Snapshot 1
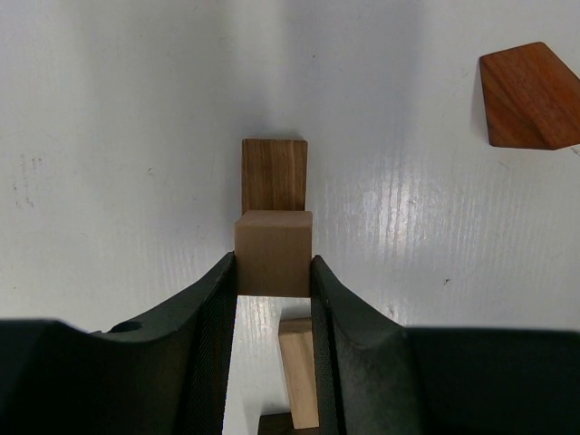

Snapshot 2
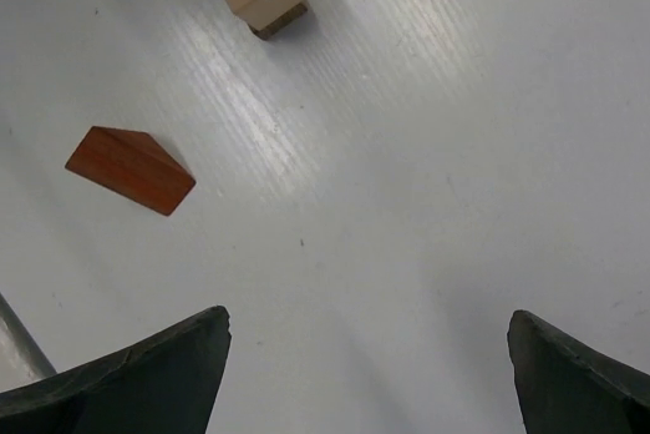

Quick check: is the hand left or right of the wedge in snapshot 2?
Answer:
right
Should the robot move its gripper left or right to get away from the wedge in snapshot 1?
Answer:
left
